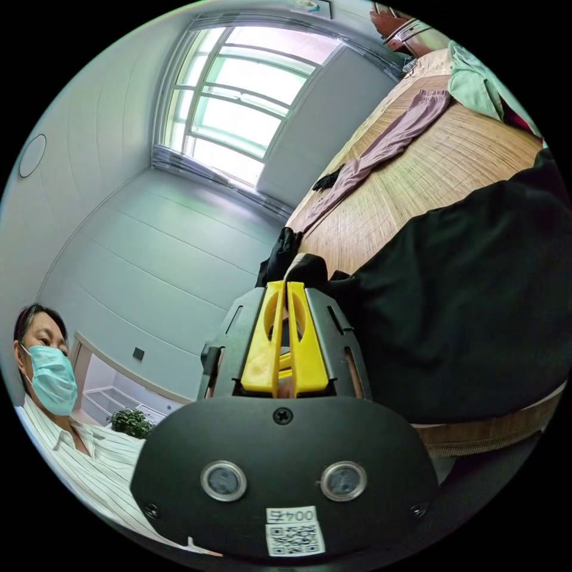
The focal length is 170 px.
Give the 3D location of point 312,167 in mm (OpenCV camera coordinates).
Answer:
(392, -1817, 2069)

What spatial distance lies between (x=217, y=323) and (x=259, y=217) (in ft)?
6.383

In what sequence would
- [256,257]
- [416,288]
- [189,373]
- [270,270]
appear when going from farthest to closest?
[256,257]
[189,373]
[270,270]
[416,288]

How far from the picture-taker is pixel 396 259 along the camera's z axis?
0.291 metres

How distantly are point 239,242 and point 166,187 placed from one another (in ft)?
5.981

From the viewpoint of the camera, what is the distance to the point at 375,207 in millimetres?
458

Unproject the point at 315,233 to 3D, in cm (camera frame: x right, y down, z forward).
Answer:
(15.9, -30.3, 86.3)

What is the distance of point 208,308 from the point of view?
1.944 m

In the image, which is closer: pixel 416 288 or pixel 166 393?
pixel 416 288

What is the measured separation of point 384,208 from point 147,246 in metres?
2.674

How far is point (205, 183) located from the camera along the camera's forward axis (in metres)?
2.497

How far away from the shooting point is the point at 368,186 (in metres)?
0.541

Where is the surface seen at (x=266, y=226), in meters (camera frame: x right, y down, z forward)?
(-0.355, -1.100, 2.768)

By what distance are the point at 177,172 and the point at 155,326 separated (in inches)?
109.65

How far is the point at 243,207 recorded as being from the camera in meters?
2.713

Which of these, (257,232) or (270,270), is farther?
(257,232)

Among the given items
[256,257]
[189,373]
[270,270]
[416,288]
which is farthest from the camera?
[256,257]

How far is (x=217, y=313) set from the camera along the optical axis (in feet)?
6.460

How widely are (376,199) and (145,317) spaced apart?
93.37 inches

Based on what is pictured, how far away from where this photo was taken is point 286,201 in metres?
2.670

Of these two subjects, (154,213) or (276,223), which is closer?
(154,213)

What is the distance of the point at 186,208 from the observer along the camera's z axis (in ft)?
7.336

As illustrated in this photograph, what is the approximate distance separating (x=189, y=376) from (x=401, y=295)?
6.910 feet
